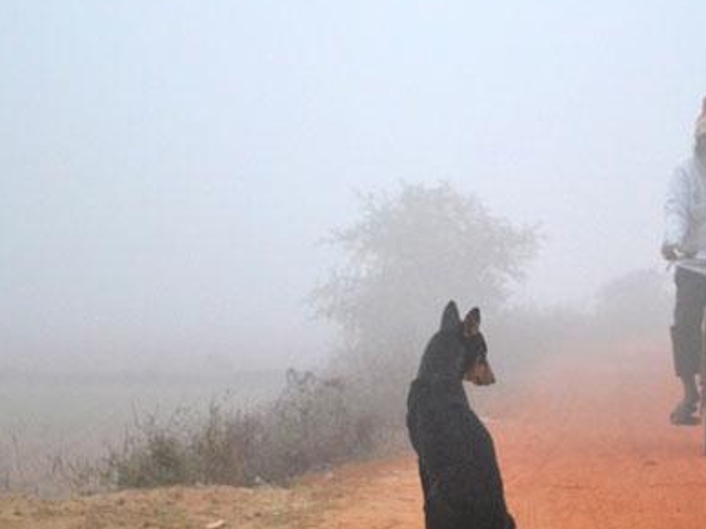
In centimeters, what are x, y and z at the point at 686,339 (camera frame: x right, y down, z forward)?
(319, 72, 1123)

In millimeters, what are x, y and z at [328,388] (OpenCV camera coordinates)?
(-301, 1548, 15028)

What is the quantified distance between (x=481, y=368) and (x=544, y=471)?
2.86 meters

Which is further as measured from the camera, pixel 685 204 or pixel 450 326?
pixel 685 204

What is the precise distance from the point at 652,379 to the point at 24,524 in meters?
13.7

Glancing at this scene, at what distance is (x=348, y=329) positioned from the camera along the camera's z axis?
98.6 feet

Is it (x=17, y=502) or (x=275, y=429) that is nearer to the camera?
(x=17, y=502)

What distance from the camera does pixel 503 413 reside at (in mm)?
15238

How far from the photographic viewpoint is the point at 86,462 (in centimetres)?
1128

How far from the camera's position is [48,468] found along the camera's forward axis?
42.9 ft

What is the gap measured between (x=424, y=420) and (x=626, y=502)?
2129 millimetres

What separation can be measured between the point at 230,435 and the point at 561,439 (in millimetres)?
3469

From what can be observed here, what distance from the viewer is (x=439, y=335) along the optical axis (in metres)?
7.02

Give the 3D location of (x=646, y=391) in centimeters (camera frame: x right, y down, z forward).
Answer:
(437, 190, 1752)

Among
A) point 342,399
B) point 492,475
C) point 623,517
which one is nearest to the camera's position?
point 492,475

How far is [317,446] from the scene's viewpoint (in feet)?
38.6

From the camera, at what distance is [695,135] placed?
37.7 feet

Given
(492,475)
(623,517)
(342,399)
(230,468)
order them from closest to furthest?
(492,475) < (623,517) < (230,468) < (342,399)

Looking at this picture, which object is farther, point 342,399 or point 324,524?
point 342,399

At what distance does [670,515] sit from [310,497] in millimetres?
2872

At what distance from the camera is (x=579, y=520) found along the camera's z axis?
7.44 m

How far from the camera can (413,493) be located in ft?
30.3

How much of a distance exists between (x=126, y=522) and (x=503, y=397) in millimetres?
10251
